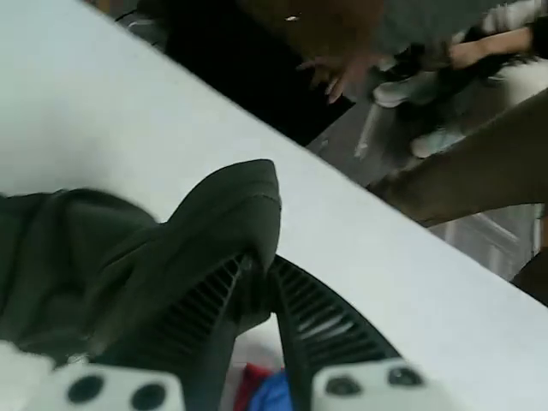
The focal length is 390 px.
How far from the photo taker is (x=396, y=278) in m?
0.414

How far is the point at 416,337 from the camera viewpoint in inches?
15.59

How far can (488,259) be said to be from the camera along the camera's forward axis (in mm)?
1483

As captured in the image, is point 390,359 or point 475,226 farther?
point 475,226

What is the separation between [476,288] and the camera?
0.454m

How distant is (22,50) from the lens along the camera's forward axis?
1.125 ft

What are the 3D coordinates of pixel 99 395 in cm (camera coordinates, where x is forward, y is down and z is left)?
(7.0, 3.4, 3.3)

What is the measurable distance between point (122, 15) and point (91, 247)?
3.702ft

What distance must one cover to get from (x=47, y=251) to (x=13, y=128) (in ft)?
0.388

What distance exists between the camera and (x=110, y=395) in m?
0.070

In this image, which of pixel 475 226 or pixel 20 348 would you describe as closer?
pixel 20 348

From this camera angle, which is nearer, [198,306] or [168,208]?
[198,306]

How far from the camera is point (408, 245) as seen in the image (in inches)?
17.22

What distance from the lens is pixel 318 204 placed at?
40.9 centimetres

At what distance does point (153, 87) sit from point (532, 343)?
1.681 ft

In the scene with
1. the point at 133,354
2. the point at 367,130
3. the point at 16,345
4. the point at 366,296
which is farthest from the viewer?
the point at 367,130

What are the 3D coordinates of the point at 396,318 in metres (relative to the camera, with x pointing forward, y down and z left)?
(0.395, 0.116, -0.116)

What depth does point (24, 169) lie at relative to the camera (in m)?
0.308

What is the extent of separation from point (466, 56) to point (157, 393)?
1.418 metres

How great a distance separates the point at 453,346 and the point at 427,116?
4.393 ft

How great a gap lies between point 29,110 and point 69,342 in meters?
0.198

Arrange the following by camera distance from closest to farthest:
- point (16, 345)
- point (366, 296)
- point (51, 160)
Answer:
point (16, 345) → point (51, 160) → point (366, 296)

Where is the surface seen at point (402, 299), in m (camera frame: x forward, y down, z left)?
(0.407, 0.098, -0.126)
